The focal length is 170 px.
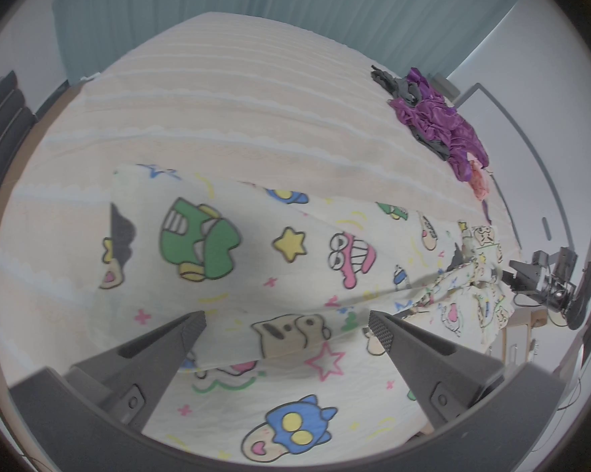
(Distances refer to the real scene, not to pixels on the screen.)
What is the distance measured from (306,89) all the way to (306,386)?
13.91 inches

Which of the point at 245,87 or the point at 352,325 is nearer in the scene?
the point at 352,325

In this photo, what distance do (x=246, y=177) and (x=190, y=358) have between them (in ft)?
0.435

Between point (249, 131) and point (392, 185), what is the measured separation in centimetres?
18.2

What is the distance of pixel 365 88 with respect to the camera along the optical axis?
333 mm

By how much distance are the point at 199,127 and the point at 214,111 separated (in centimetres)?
3.2

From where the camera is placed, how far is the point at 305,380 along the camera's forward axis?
83 millimetres

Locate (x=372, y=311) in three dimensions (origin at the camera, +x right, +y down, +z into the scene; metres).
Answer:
(0.049, 0.048, 0.100)

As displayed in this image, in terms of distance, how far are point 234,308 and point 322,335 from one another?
0.055m

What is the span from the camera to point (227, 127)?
14.8 cm

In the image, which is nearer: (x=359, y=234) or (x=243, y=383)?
(x=243, y=383)

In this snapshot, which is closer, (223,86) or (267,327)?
(267,327)

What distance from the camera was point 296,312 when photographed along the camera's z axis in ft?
0.340

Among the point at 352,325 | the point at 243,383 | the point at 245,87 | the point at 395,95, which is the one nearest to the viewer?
the point at 243,383

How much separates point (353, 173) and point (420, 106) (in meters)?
0.420

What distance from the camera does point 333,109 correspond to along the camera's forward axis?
226 mm

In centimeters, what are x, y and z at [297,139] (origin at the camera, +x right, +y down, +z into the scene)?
(0.3, -10.4, 17.2)

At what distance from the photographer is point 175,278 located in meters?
0.088

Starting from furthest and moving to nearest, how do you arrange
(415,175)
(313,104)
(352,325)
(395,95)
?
(395,95) > (415,175) > (313,104) > (352,325)

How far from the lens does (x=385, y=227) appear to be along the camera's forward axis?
0.499 feet

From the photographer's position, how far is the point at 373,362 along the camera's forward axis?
0.099 m

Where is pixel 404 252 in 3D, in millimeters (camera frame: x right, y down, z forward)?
(106, 17, 153)

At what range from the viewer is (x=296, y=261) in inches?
4.45
